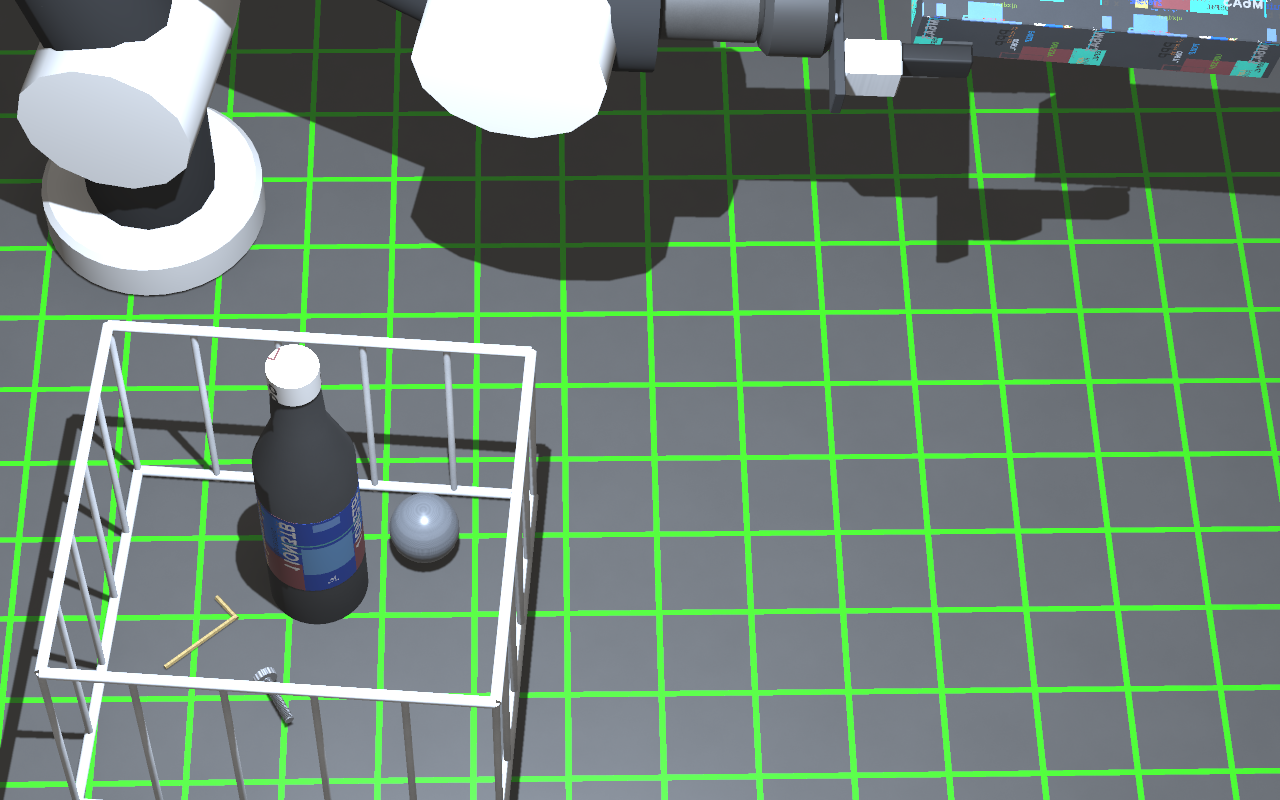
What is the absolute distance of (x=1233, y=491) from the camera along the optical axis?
6.437 feet

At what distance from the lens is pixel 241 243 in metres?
2.03

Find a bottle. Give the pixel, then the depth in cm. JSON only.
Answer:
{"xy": [308, 496], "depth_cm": 177.8}

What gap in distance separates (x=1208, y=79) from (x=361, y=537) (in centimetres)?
70.0

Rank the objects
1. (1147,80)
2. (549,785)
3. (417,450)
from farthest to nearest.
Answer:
(1147,80) > (417,450) > (549,785)

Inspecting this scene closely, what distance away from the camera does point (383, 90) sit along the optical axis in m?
2.13

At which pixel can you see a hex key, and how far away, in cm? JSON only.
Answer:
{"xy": [208, 635], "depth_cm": 188.6}

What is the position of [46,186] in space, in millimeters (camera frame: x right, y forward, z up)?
(-387, 2036, 139)

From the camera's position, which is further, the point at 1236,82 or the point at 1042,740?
the point at 1236,82

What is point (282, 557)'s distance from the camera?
1.84 m

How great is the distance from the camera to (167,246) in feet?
6.59

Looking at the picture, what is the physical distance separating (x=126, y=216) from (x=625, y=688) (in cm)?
45.5

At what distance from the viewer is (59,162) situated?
1.94 metres

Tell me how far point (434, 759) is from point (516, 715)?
55 millimetres

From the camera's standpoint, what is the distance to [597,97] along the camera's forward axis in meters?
1.72

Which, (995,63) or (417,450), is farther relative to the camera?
(995,63)

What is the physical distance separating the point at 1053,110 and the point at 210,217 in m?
0.58

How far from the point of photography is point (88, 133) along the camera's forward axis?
75.32 inches

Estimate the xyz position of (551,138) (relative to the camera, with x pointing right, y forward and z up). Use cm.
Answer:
(-6.0, 211.1, 17.7)
